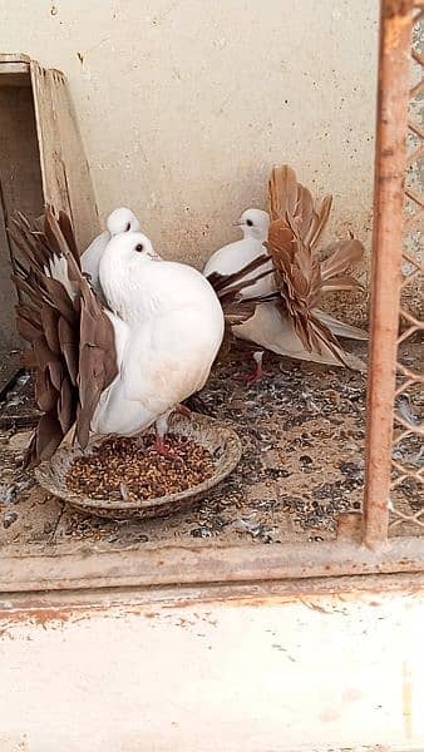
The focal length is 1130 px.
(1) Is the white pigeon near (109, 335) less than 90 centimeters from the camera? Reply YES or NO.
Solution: NO
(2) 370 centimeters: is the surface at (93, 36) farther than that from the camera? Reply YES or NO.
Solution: NO
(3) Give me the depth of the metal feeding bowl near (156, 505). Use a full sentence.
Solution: Relative to the camera, the metal feeding bowl near (156, 505) sits at a depth of 124.7 centimeters.
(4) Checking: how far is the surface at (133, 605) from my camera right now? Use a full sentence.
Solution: The surface at (133, 605) sits 113.6 centimeters from the camera.
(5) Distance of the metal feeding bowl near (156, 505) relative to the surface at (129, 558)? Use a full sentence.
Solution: In the real scene, the surface at (129, 558) and the metal feeding bowl near (156, 505) are separated by 10.6 centimeters, point to point.
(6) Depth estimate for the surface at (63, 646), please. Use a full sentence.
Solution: The camera sees the surface at (63, 646) at a depth of 114.9 centimeters.
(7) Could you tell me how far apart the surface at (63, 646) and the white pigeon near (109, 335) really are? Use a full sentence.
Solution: The 3D distance between the surface at (63, 646) and the white pigeon near (109, 335) comes to 35.3 centimeters.
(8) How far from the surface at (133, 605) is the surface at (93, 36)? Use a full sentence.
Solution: As the crow flies, the surface at (93, 36) to the surface at (133, 605) is 88.3 centimeters.
